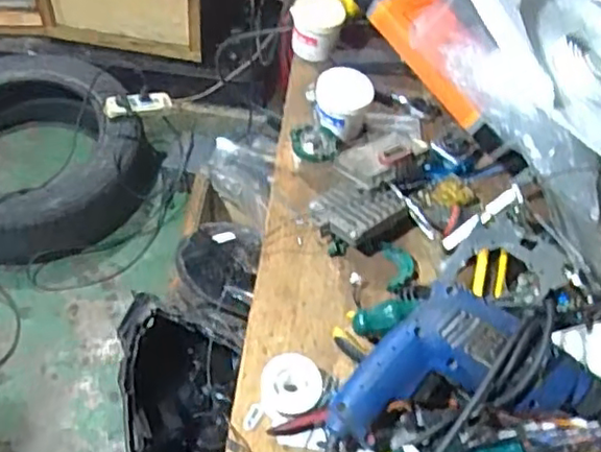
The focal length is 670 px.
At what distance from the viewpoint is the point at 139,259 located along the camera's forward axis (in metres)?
1.597

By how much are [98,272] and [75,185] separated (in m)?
0.230

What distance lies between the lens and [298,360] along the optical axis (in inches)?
24.81

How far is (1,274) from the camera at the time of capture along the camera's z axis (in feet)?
5.023

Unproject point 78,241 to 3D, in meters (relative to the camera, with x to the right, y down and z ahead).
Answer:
(-0.519, 0.036, 1.571)

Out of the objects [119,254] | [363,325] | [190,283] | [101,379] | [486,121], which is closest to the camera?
[363,325]

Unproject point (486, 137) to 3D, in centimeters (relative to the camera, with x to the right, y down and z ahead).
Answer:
(20.7, -9.9, 74.8)

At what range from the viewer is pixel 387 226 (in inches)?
28.42

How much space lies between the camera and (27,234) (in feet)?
4.780

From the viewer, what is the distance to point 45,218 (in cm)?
145.8

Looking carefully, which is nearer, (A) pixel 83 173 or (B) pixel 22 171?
(A) pixel 83 173

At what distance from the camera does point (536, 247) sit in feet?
2.222

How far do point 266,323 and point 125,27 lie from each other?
1302 mm

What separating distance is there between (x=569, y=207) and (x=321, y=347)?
0.298m

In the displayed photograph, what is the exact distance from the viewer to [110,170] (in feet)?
4.938

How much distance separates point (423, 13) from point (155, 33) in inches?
46.89

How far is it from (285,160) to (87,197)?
2.655 ft

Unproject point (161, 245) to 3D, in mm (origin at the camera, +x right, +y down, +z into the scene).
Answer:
(-334, 46, 1614)

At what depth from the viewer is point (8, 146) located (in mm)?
1786

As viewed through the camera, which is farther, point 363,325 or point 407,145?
point 407,145

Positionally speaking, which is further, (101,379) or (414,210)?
(101,379)

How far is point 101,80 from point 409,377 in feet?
4.190

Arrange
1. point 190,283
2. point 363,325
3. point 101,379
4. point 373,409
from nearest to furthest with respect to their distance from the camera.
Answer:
point 373,409, point 363,325, point 190,283, point 101,379
